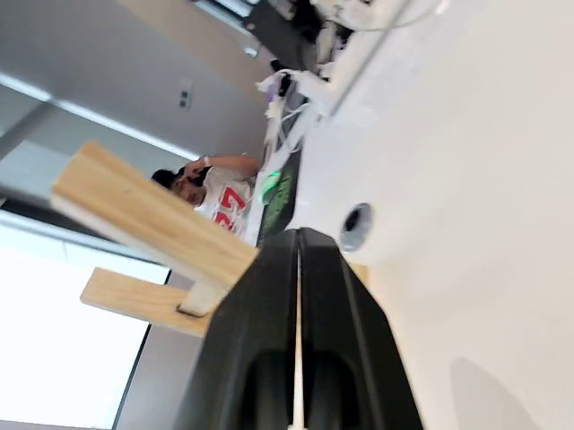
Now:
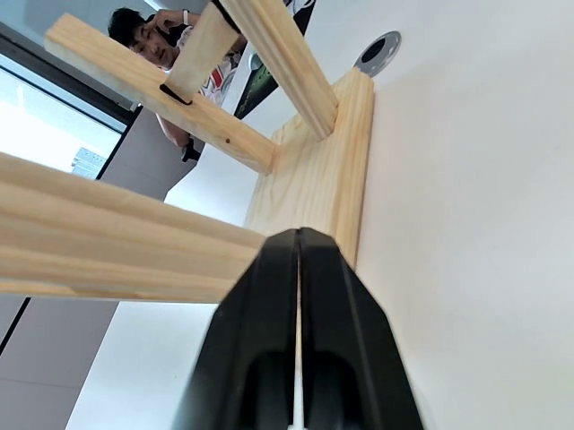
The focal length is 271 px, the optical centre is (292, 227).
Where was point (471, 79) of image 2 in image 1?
[446, 287]
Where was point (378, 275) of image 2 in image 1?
out of view
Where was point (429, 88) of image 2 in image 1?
[410, 284]
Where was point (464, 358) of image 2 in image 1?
out of view
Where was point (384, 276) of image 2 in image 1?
out of view
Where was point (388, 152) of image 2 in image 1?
hidden
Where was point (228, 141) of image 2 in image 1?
hidden
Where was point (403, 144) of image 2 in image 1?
[403, 354]
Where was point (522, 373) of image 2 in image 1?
out of view
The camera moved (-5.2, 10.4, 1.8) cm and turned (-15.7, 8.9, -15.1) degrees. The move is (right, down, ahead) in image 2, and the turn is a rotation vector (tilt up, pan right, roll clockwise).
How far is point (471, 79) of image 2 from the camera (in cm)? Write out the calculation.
In image 1: (446, 287)
Lens distortion: small
Without the rotation = (446, 287) rotated by (15.7, -8.9, 15.1) degrees = (381, 240)
Parallax in y = 240 − 79 = 161 px
Pixels from centre = 240 − 227 = 13 px
Depth = (focal length × move down − pixels from centre × move ahead) / parallax = (271 × 10.4 − 13 × 1.8) / 161 = (2818.4 − 23.4) / 161 = 2795 / 161 = 17.4 cm
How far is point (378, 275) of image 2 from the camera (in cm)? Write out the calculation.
In image 1: out of view, so can't triangulate
Estimated depth ≈ 16.1 cm
